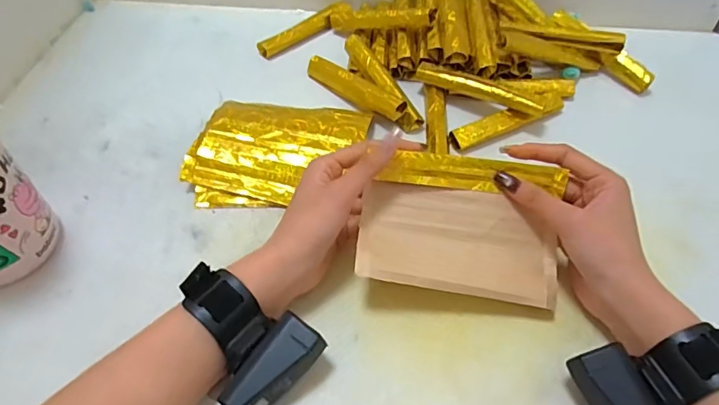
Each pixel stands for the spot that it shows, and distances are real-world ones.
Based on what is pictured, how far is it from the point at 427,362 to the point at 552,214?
0.14m

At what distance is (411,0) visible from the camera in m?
0.58

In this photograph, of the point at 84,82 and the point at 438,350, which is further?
the point at 84,82

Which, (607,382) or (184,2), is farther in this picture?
(184,2)

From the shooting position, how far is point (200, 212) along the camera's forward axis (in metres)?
0.42

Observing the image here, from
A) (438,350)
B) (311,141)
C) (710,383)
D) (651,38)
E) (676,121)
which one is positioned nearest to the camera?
(710,383)

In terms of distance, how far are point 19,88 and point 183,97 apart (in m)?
0.18

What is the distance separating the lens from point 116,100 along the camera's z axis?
0.51 metres

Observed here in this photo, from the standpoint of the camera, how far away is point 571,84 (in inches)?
20.43

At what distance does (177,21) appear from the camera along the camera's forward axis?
59.4 centimetres

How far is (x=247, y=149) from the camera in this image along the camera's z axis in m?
0.44

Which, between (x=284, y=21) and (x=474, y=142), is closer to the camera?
(x=474, y=142)

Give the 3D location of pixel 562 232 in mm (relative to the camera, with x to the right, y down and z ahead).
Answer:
(144, 22, 349)

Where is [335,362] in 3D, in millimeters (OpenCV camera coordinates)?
(-17, 113, 342)

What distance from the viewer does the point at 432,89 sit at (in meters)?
0.52

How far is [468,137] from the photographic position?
0.47 m

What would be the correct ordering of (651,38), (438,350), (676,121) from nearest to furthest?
1. (438,350)
2. (676,121)
3. (651,38)

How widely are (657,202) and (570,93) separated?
14.0 cm

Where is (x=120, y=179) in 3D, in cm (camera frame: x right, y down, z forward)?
(-22.5, -2.2, 45.1)

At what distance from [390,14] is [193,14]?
0.837 feet

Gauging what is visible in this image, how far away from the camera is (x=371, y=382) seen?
336 mm

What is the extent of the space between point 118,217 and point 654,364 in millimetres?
419

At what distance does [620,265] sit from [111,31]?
592 millimetres
